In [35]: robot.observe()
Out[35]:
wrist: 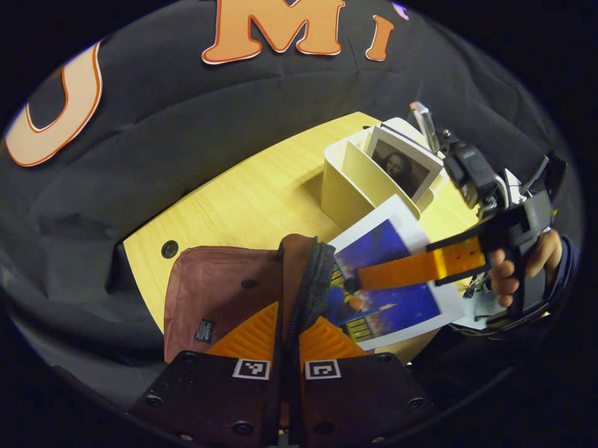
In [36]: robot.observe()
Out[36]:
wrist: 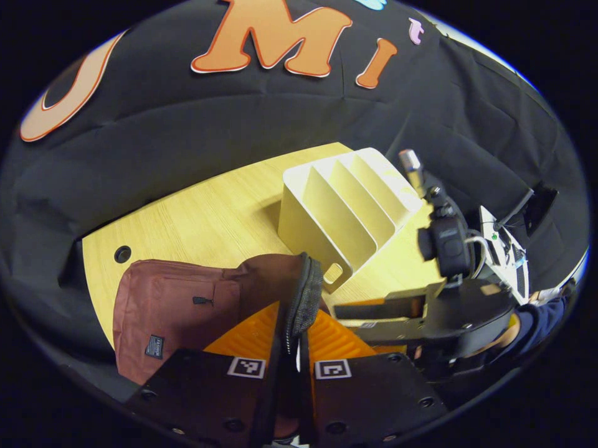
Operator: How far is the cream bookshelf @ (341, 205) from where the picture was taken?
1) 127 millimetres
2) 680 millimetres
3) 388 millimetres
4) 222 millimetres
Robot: 3
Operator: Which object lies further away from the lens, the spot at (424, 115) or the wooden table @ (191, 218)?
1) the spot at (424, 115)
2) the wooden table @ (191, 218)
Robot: 1
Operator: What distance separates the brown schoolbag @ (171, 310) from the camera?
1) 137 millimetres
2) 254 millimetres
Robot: 2
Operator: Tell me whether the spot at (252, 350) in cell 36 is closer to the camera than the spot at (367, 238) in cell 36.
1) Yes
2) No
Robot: 1
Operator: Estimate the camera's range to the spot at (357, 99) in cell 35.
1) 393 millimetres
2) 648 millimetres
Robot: 2
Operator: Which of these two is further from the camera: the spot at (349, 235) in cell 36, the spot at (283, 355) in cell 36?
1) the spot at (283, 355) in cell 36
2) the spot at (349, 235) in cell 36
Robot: 2
